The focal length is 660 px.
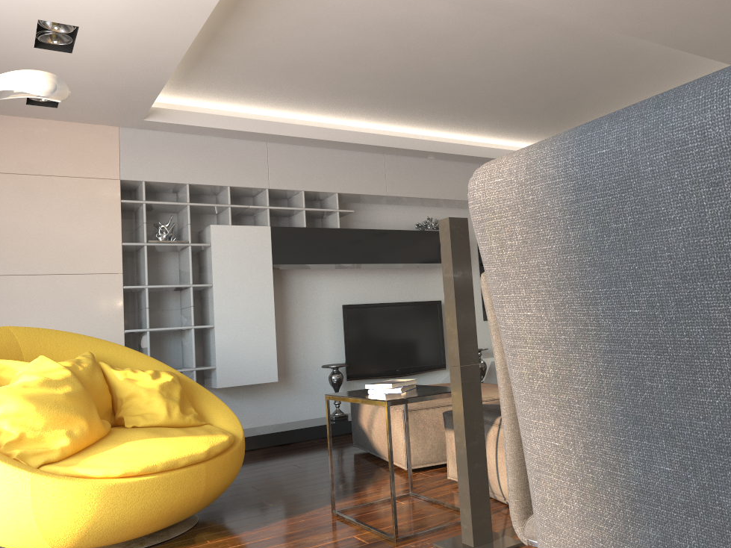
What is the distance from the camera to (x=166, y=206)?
5.30 m

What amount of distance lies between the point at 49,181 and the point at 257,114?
1613 mm

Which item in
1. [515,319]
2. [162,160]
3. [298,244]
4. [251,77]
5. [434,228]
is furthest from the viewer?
[434,228]

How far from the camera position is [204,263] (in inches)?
217

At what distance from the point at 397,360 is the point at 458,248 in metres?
3.85

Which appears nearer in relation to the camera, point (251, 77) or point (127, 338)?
point (251, 77)

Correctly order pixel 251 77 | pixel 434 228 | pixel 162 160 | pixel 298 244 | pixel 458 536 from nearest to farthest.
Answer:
1. pixel 458 536
2. pixel 251 77
3. pixel 162 160
4. pixel 298 244
5. pixel 434 228

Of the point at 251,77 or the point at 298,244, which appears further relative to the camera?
the point at 298,244

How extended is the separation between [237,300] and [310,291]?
878 millimetres

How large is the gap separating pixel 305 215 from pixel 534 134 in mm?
2463

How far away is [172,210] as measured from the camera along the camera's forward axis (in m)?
5.49

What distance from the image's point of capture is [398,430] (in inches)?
155

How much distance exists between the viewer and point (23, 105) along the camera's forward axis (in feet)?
15.1

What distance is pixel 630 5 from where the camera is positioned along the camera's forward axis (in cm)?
340

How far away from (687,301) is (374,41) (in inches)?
163

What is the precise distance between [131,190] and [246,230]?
3.10 ft

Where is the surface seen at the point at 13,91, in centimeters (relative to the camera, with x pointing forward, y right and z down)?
(237, -119, -62)

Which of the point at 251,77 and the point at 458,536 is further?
the point at 251,77

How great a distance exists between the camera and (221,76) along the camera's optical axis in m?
4.70

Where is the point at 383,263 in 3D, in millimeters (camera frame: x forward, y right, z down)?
(6059, 168, -93)

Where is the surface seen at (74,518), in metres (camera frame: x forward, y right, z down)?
(2.59, -1.07, 0.91)

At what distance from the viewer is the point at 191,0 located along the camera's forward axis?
129 inches

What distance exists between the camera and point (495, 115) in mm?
5766
